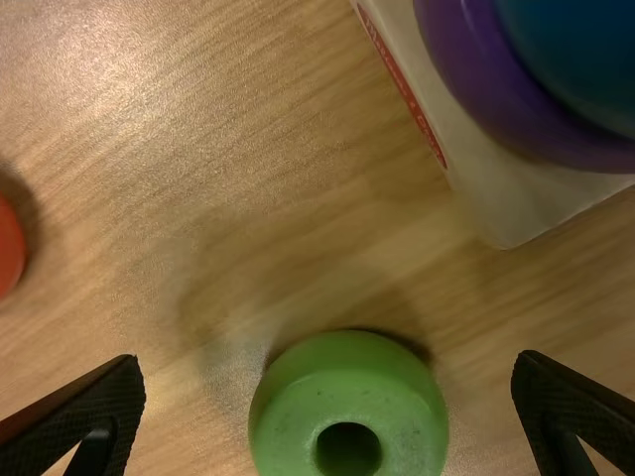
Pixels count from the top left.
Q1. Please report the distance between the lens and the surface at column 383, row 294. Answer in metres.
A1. About 0.108 m

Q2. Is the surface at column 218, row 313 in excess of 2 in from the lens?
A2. Yes

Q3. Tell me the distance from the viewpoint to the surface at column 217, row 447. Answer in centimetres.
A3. About 12.0 cm

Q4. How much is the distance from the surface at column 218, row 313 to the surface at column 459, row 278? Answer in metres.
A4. About 0.068 m

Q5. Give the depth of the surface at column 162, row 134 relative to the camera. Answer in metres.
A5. About 0.100 m

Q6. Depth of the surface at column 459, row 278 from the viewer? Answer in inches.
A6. About 4.2 in

